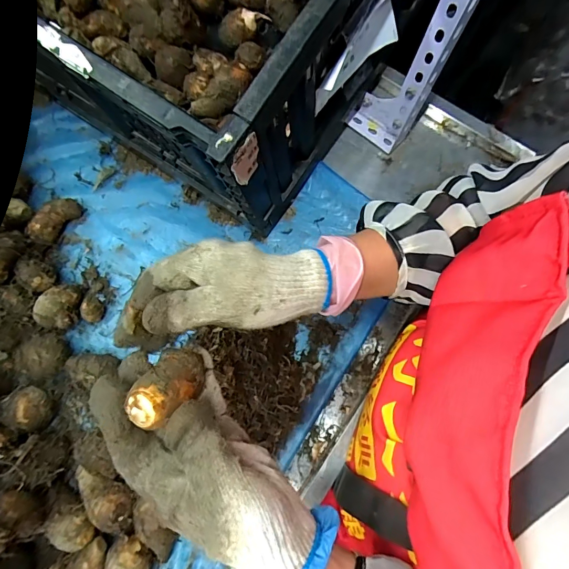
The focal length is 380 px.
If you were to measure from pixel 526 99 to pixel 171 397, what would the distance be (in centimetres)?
105.1

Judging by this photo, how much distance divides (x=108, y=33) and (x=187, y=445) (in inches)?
20.00

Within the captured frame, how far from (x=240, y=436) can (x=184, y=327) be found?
96 millimetres

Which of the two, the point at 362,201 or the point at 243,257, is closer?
the point at 243,257

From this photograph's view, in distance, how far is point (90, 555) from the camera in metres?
0.358

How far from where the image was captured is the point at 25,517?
0.335 meters

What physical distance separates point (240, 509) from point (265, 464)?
49mm

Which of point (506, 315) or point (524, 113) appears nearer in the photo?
point (506, 315)

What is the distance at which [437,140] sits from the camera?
0.501 metres

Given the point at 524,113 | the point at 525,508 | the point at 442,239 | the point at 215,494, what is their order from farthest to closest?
the point at 524,113 → the point at 442,239 → the point at 215,494 → the point at 525,508

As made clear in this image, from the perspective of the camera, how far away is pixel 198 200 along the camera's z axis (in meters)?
0.474

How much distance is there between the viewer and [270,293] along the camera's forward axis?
26.6 centimetres

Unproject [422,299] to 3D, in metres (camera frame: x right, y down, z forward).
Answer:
(0.117, 0.013, 0.321)

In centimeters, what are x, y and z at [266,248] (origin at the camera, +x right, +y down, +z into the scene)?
(-2.2, -4.4, 46.5)

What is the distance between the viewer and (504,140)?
1.568ft

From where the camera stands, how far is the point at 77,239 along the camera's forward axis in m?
0.463

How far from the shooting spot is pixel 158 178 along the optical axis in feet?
1.588

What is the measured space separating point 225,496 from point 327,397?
0.215 meters

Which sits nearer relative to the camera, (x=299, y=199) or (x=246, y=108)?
(x=246, y=108)

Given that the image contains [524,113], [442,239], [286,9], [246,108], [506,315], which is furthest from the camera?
[524,113]

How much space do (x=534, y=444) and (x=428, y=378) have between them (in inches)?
2.40

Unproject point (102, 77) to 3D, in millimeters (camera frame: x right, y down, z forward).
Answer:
(-126, -143, 260)

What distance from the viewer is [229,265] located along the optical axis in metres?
0.264
